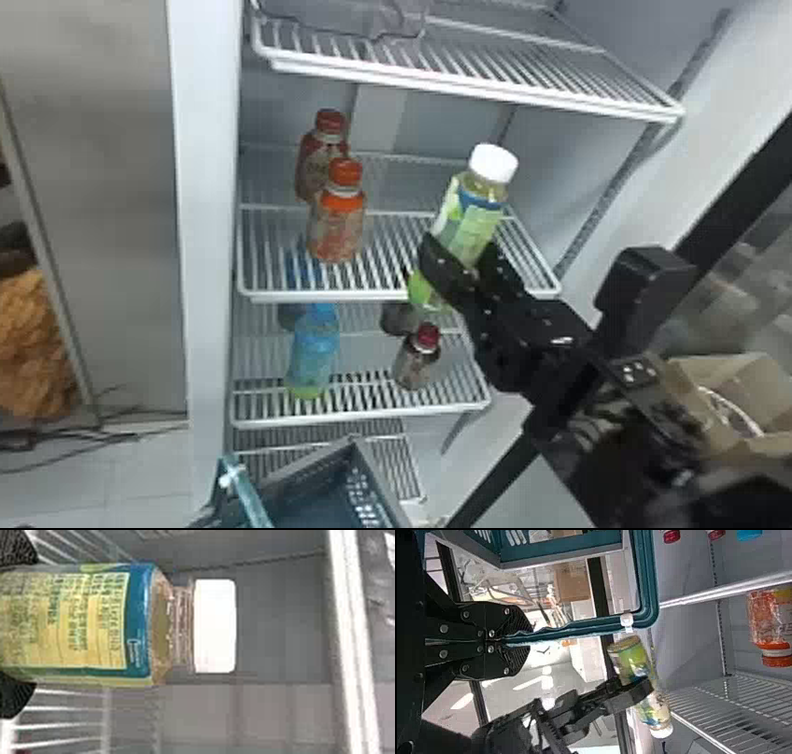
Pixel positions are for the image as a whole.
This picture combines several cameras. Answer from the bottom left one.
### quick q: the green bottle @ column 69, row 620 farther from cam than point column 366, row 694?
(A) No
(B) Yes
(A)

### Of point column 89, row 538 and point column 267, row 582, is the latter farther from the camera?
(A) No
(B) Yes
(B)

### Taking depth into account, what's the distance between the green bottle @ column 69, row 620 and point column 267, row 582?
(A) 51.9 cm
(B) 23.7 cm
(A)

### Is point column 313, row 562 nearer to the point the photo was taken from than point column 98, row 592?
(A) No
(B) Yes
(A)

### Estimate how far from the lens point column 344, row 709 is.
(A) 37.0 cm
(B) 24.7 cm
(B)

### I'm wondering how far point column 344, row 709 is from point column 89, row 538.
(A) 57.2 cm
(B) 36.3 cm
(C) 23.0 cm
(B)

